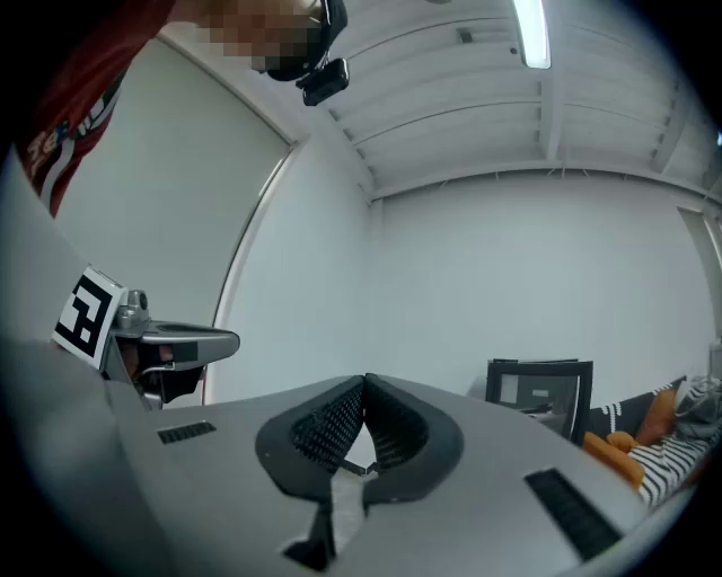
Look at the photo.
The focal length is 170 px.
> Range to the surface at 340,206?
Roughly 1598 mm
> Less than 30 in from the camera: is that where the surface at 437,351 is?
No
